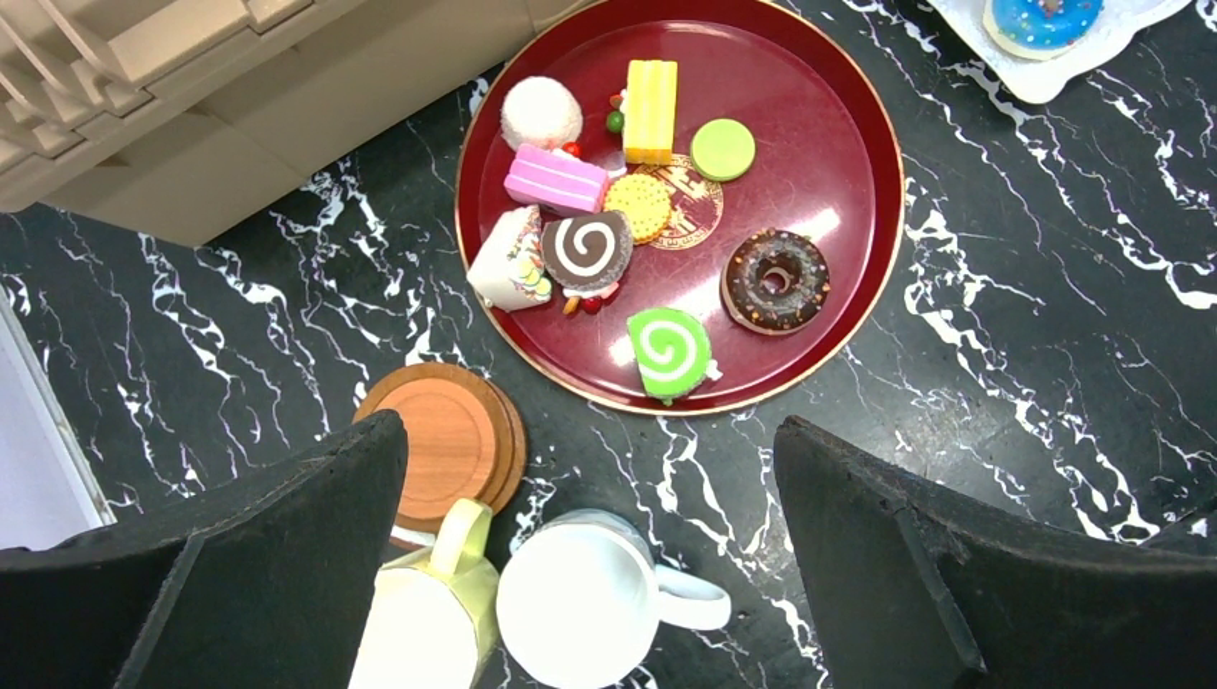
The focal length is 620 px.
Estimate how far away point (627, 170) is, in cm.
44.5
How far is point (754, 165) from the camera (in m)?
0.438
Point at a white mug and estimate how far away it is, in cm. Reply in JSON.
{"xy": [589, 596], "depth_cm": 34.2}
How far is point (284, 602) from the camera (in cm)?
9.2
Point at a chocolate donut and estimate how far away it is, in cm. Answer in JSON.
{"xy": [779, 257], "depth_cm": 39.9}
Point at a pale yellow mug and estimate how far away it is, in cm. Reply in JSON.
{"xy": [428, 642], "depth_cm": 31.1}
